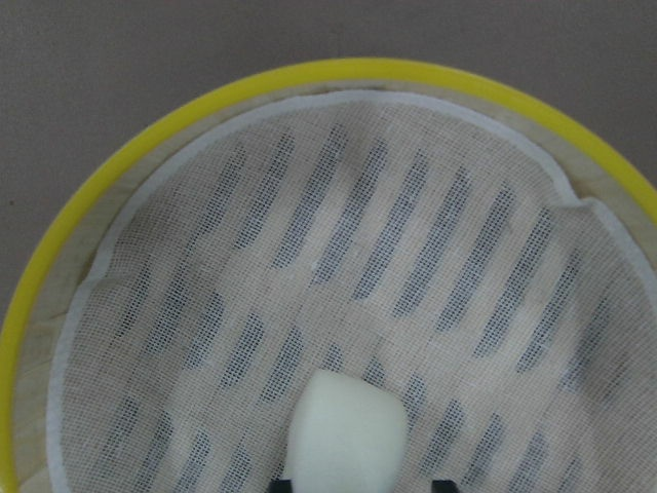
Prompt: Can you tell me which is farther away, the surface at (602, 333) or the surface at (151, 54)?
Response: the surface at (151, 54)

Prompt: So how far away from us is the surface at (612, 241) in this picture?
Response: 158 mm

Prompt: Is the surface at (225, 219) located more distant from the camera compared to the surface at (613, 183)? Return a boolean.
Response: true

